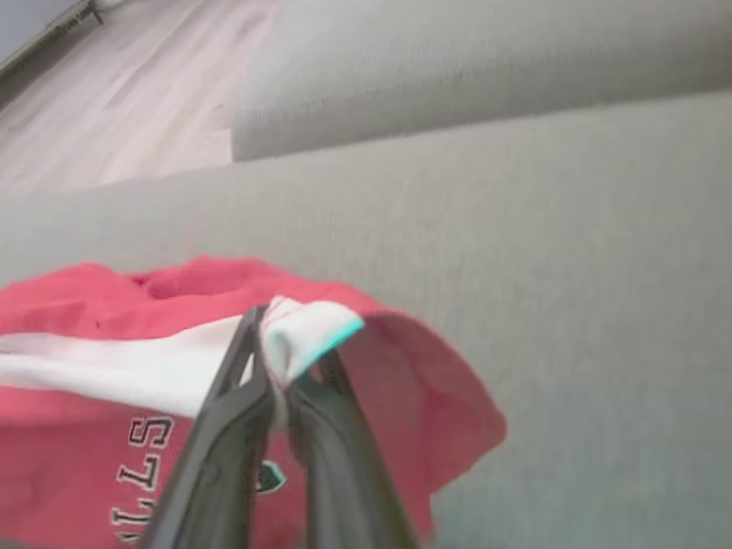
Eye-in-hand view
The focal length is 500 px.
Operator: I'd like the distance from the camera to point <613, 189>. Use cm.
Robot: 31 centimetres
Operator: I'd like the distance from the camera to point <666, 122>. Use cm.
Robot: 35 centimetres
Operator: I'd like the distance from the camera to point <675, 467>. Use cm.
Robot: 20 centimetres
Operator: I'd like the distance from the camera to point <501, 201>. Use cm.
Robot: 32 centimetres
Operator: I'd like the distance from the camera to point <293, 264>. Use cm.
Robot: 31 centimetres
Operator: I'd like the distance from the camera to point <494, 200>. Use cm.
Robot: 32 centimetres
